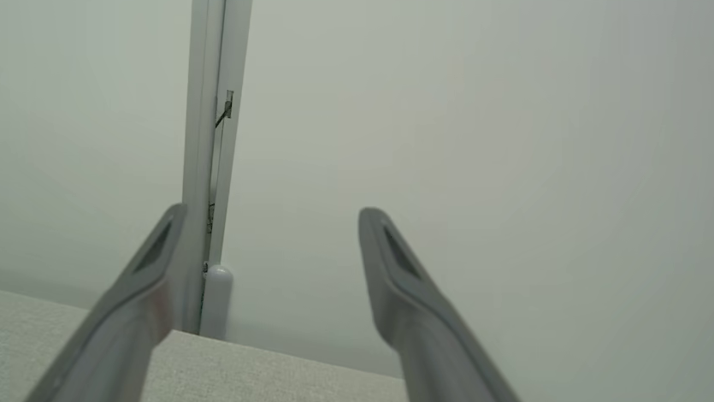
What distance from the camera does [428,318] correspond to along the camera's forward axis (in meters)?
0.08

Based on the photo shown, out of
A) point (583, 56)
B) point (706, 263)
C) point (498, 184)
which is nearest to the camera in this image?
point (583, 56)

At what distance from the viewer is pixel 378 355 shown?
26.87 inches

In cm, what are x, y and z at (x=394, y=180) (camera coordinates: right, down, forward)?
(4.6, -2.8, 55.2)

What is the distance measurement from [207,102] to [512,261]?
0.46 metres

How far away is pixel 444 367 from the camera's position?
2.70 inches

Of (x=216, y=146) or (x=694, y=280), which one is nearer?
(x=216, y=146)

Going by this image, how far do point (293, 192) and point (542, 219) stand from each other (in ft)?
1.05

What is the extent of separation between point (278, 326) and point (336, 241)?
18.4cm

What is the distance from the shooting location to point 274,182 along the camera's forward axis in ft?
1.79

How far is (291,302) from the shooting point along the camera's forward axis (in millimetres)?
636

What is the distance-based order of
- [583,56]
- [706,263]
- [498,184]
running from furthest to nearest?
1. [706,263]
2. [498,184]
3. [583,56]

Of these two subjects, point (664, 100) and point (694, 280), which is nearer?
point (664, 100)

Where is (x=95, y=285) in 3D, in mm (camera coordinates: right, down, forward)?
(-414, 135, 608)

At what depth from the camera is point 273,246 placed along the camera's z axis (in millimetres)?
592

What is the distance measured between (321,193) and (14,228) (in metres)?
0.48

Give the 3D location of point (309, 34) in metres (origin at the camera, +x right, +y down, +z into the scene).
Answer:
(-0.053, -0.188, 0.467)

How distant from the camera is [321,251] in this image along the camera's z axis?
0.60m

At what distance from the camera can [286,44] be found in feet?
1.54

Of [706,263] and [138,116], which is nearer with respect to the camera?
[138,116]

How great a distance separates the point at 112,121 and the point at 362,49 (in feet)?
1.07

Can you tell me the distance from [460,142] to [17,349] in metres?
0.49

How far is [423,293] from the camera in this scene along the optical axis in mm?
80
